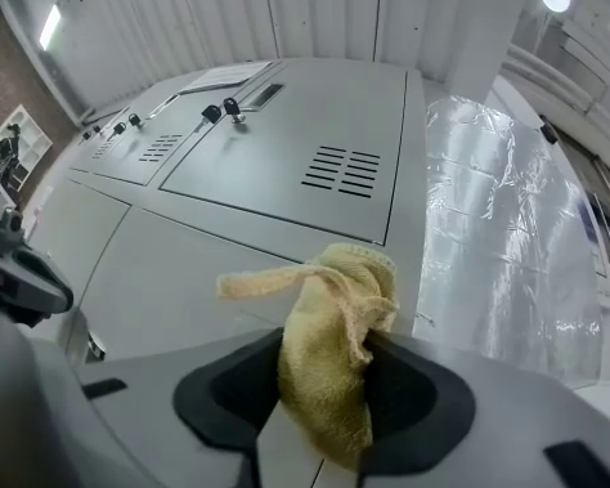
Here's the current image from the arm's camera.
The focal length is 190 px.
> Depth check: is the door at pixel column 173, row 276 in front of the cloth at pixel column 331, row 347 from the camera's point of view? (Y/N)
N
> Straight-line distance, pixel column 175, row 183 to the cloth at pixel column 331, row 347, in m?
about 0.240m
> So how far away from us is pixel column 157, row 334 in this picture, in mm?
about 134mm
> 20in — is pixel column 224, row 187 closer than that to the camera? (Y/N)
Y
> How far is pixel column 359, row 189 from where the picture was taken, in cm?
about 16.6cm
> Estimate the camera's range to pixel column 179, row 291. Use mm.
about 147mm
